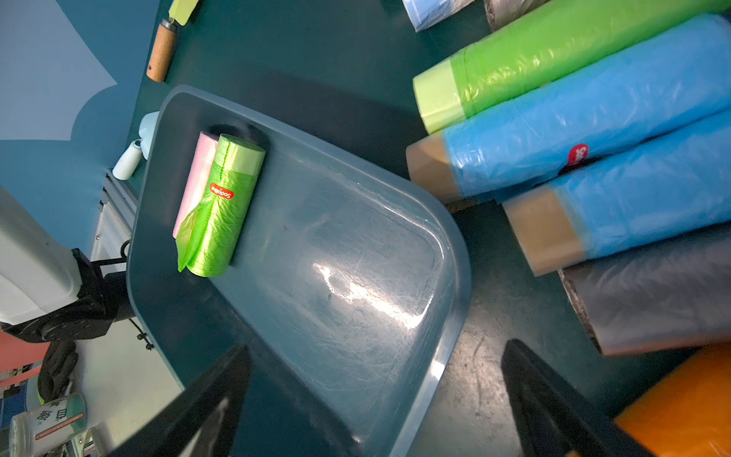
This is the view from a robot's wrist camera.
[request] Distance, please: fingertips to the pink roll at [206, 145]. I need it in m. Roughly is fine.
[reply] About 0.30 m from the pink roll at [206, 145].
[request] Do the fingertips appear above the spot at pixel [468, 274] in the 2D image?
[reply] No.
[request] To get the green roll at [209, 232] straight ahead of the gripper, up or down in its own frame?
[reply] Shift down.
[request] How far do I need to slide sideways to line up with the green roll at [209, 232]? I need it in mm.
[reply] Around 174 mm to the left.
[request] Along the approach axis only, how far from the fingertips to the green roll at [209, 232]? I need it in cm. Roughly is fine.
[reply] 18 cm from the fingertips.
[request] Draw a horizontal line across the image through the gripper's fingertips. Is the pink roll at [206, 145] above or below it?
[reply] In the image, the pink roll at [206, 145] is above the gripper's fingertips.
